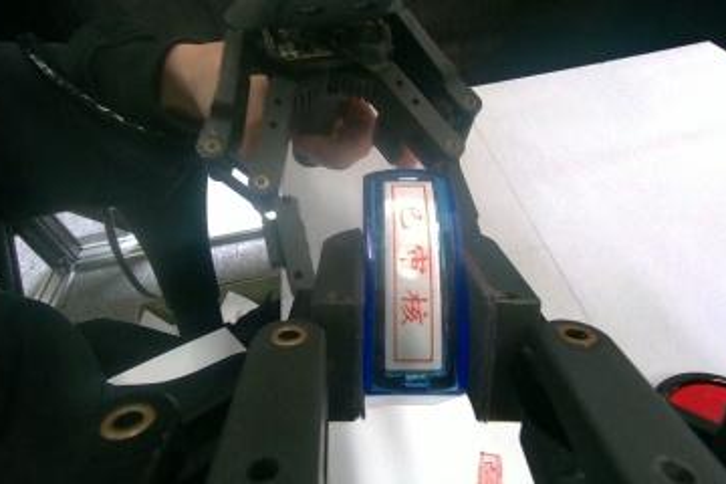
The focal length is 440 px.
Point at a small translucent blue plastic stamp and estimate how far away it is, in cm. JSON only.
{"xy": [416, 297], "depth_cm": 8.4}
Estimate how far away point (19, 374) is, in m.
0.277
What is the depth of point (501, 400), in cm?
7.6
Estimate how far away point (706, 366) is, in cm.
24.8
